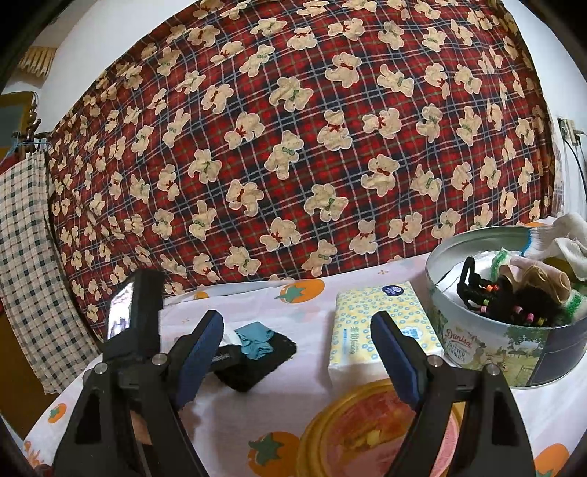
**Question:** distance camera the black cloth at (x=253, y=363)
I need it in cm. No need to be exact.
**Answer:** 23 centimeters

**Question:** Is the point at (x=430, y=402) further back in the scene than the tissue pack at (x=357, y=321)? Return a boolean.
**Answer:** false

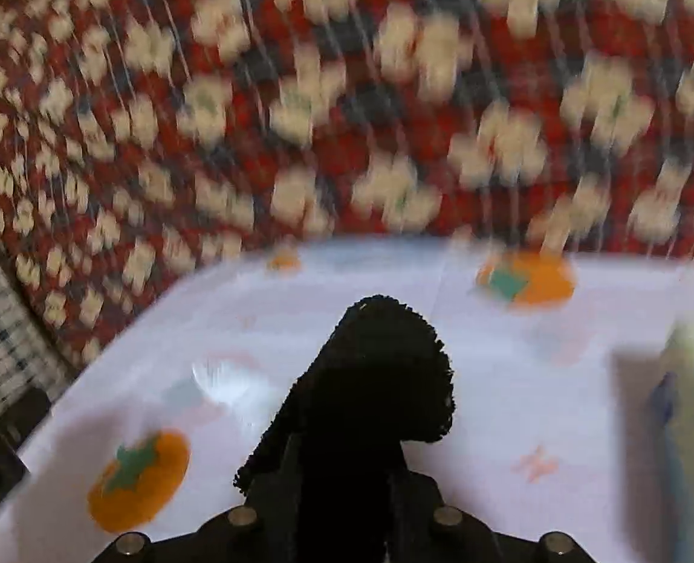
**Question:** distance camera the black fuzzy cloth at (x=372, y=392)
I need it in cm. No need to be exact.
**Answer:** 11 centimeters

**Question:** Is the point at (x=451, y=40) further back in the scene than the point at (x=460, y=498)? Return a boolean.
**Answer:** true

